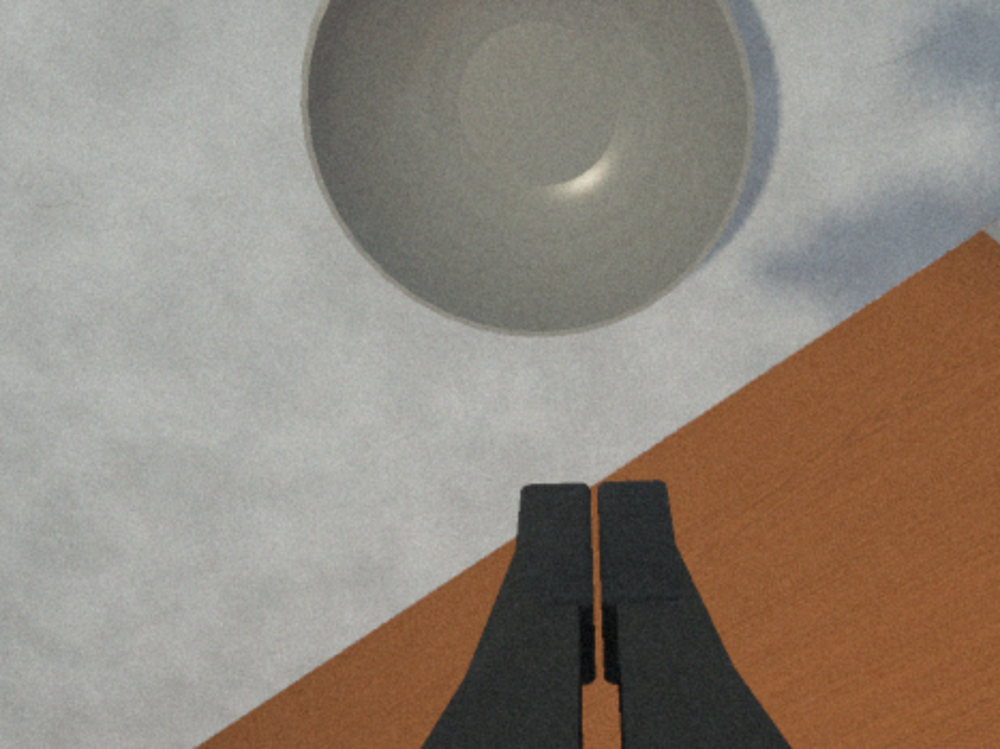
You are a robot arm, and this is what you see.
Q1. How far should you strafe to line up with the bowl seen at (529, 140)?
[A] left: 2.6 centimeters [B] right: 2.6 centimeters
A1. [A] left: 2.6 centimeters

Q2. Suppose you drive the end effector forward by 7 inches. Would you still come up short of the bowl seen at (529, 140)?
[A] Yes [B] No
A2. [A] Yes

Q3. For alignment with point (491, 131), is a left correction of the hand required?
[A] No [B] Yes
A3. [B] Yes

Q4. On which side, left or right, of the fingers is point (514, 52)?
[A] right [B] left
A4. [B] left

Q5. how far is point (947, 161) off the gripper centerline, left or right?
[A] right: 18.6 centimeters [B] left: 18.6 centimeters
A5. [A] right: 18.6 centimeters

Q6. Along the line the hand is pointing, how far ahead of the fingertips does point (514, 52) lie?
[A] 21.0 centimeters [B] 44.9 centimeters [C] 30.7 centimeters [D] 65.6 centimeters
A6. [C] 30.7 centimeters

